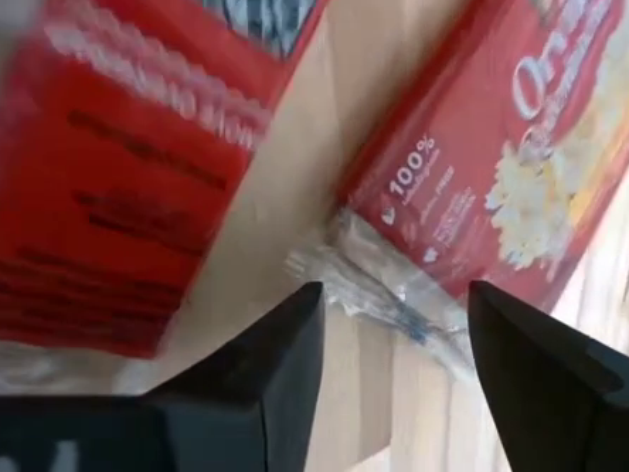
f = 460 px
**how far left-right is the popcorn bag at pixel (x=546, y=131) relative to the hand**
Right 4.8 centimetres

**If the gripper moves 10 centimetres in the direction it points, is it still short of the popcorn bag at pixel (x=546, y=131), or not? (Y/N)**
N

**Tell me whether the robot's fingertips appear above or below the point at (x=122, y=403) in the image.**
Above

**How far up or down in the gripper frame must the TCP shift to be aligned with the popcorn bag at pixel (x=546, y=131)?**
Up 3.2 centimetres

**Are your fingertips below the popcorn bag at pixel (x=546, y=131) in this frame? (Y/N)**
Y

